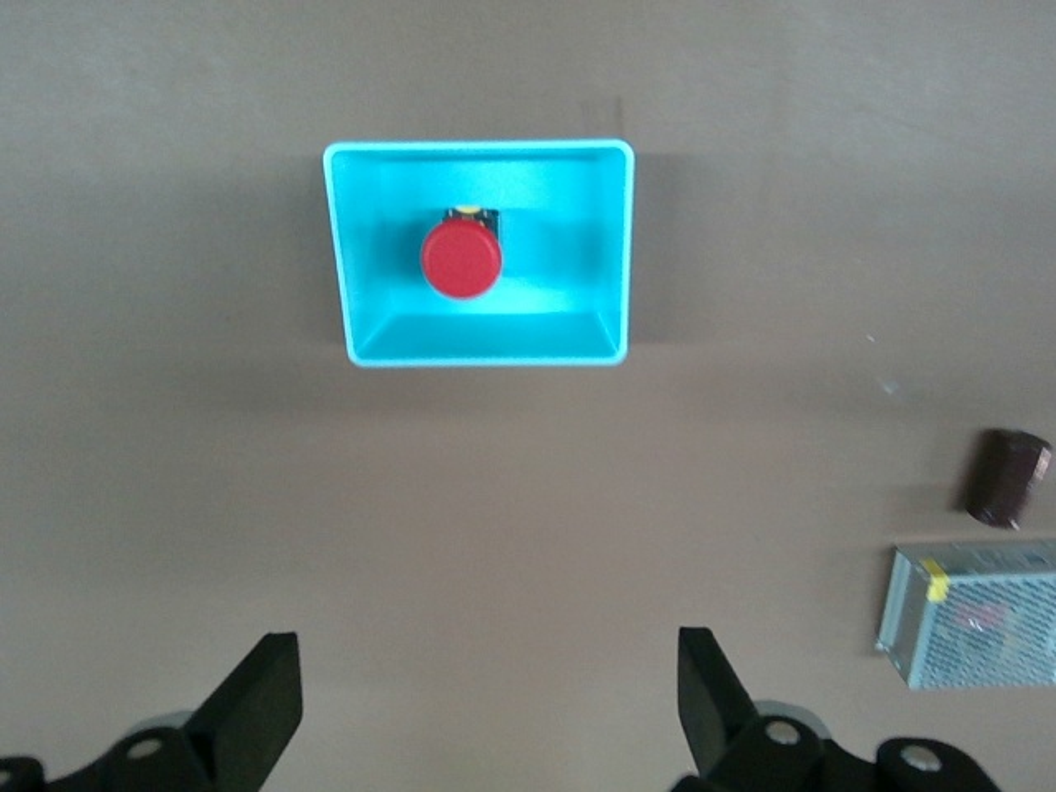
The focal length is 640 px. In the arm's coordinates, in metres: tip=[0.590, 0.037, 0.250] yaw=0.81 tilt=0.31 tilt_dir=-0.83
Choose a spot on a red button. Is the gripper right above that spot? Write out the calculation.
Red button: pixel (459, 251)
Where the gripper would land: (524, 344)
Gap right in the image: about -0.026 m
Gap up in the image: about 0.071 m
Image right, in the arm's axes = (cos(yaw), sin(yaw)) = (cos(0.81), sin(0.81)) = (0.689, 0.724)
Image up, in the arm's axes = (-sin(yaw), cos(yaw)) = (-0.724, 0.689)
Move = gap right * image right + gap up * image up = -0.026 * (0.689, 0.724) + 0.071 * (-0.724, 0.689) = (-0.069, 0.030) m
New position = tip + move = (0.590, 0.037) + (-0.069, 0.030) = (0.521, 0.067) m
Length of the move = sqrt((-0.069)^2 + 0.030^2) = 0.075 m
Lined up (within 0.02 m)? 0.075 >= 0.02, so no
